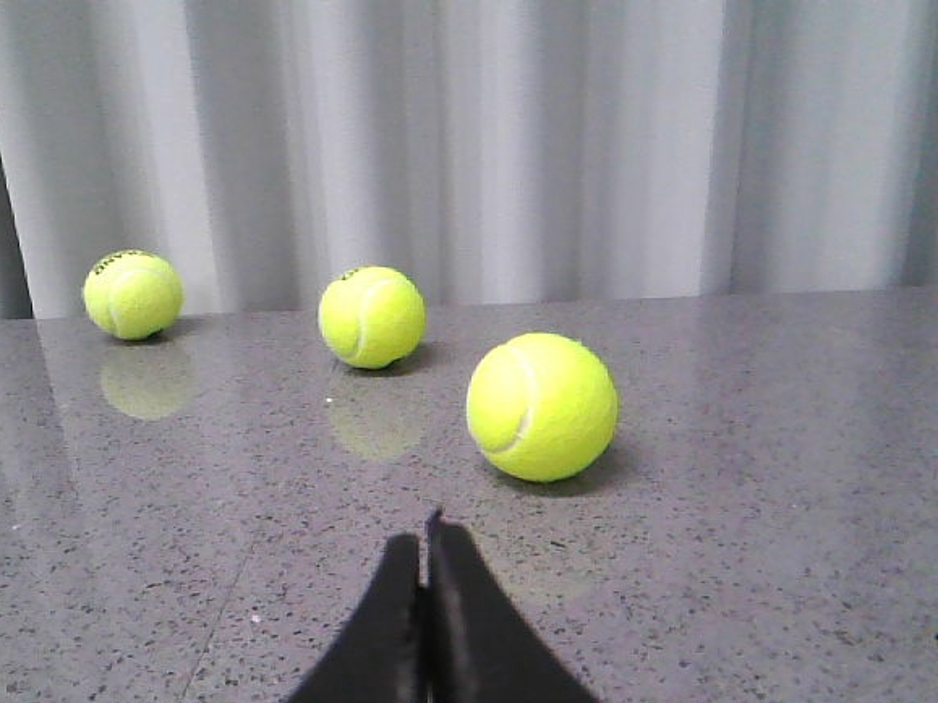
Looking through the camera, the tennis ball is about 32.8 centimetres away.
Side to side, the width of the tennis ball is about 6.6 centimetres.
